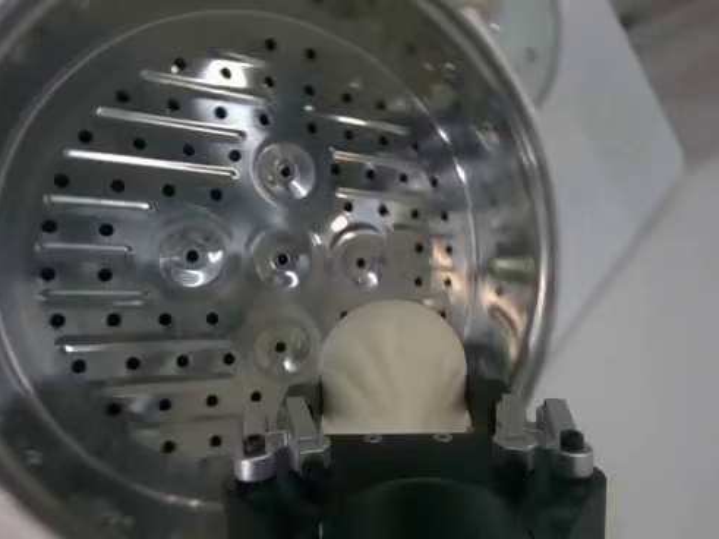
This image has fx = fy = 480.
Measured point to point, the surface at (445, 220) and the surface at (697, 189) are 52 centimetres apart.
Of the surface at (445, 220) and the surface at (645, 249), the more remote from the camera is the surface at (645, 249).
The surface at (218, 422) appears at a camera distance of 27 centimetres.
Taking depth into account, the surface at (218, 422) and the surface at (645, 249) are 59 centimetres apart.
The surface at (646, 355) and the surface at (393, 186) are 37 centimetres apart.
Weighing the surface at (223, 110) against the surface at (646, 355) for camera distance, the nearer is the surface at (223, 110).
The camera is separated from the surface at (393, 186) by 32 centimetres.
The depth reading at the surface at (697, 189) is 65 centimetres.
